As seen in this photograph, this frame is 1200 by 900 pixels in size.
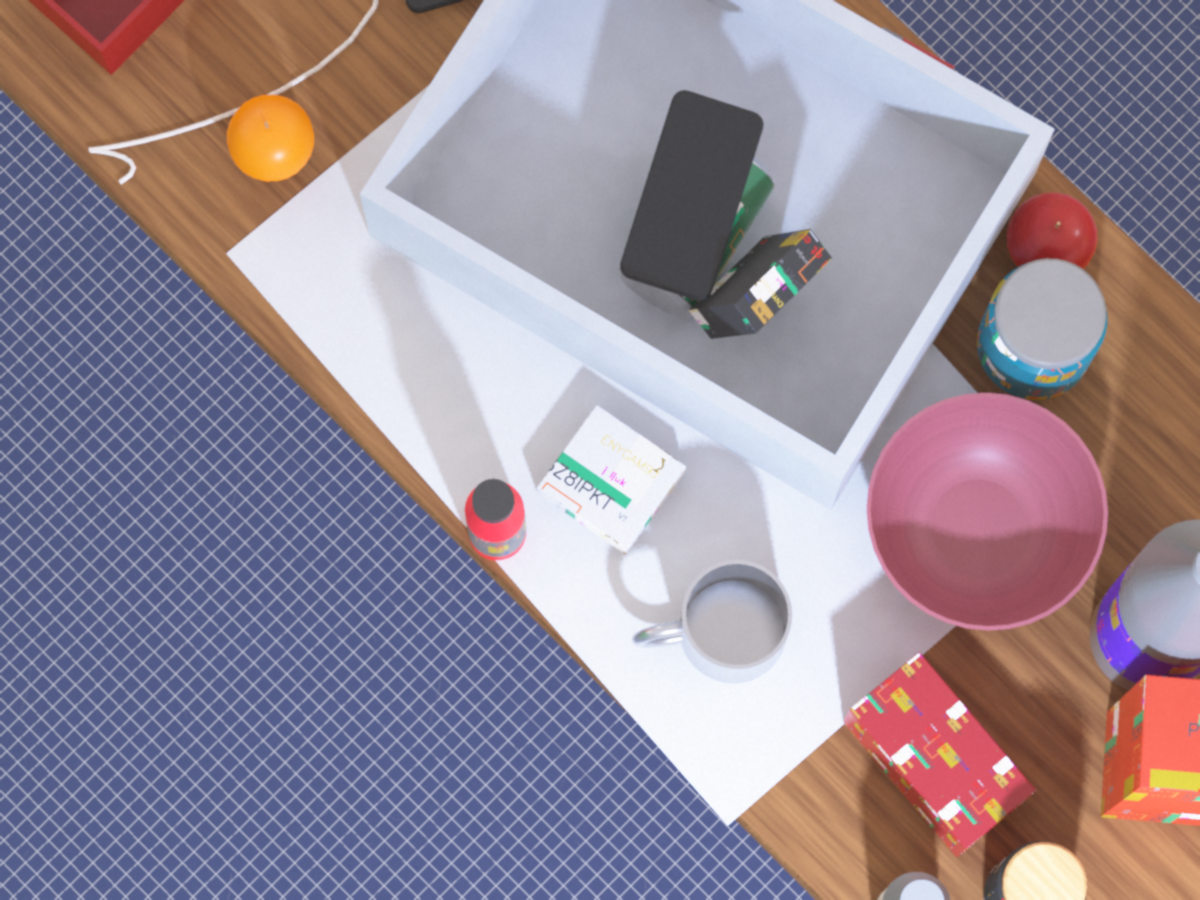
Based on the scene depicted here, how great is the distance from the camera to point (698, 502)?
2764 mm

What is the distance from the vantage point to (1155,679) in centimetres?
253.9

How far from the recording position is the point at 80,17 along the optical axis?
2.834m

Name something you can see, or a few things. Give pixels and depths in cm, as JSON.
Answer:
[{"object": "box", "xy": [938, 754], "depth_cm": 265.7}, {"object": "bottle", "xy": [495, 519], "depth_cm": 262.9}]

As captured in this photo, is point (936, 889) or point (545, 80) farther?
point (545, 80)

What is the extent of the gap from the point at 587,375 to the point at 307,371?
0.207 metres

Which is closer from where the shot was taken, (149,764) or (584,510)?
(584,510)

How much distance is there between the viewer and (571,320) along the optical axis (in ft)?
8.763

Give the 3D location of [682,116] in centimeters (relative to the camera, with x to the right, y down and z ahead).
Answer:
(6.0, -24.2, 272.9)

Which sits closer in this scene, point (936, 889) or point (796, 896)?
point (936, 889)

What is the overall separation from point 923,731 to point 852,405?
263 millimetres

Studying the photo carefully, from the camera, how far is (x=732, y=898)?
11.507 ft

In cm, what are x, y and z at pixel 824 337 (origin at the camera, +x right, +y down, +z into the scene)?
(16.6, -8.3, 278.5)

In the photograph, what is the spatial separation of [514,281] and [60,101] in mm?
402

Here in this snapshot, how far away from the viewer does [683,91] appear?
2.731 m

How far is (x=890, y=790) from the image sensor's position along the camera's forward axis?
272.3 cm

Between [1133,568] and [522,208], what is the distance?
56.0cm

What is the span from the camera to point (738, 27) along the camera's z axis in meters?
2.832
